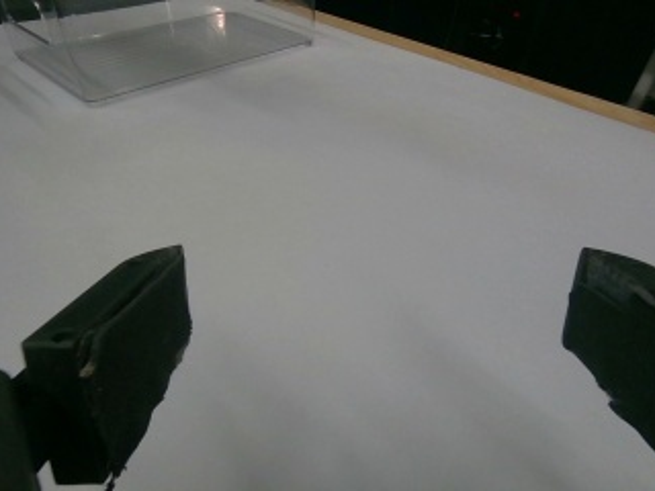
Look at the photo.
Does the camera see the tray located at x=152, y=48 from a shorter distance than the point at x=482, y=242? Reply YES or NO.
=> NO
Which is at a greater distance from the camera, the point at x=408, y=58 or the point at x=412, y=467?
=> point at x=408, y=58
The tray located at x=152, y=48 and the point at x=408, y=58: distance (cm)? Just the number.
=> 25.9
please estimate depth for the point at x=273, y=37
Give it in cm. Just the number.
=> 47.1
Depth-wise, the point at x=316, y=342 or the point at x=310, y=436: which comes first?
=> point at x=310, y=436
Does the point at x=494, y=447 fall at a range of less than 9 centimeters from the camera? Reply YES or NO.
=> NO
